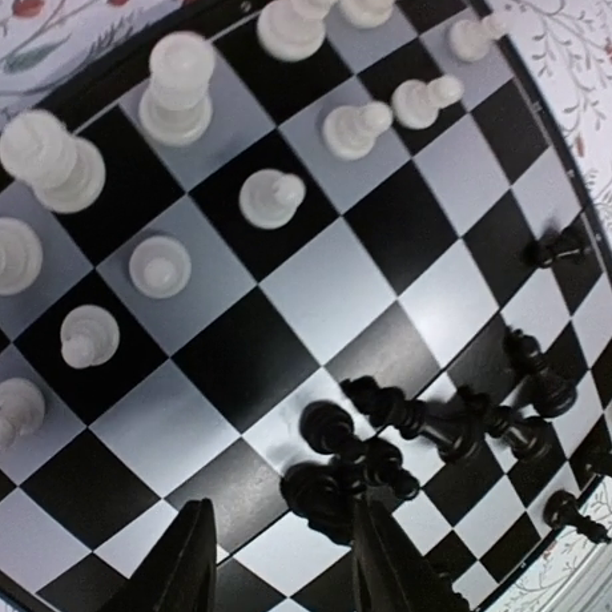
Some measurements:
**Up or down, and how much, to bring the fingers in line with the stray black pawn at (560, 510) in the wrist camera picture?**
down by 8.1 centimeters

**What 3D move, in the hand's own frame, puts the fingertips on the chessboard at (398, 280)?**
right by 3.5 centimeters / up by 3.1 centimeters / forward by 6.3 centimeters

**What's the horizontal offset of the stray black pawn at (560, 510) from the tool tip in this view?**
right by 13.1 centimeters

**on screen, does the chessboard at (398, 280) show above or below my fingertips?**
above

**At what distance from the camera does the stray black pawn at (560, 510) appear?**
approximately 17.1 centimeters

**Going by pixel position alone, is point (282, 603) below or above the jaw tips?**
below

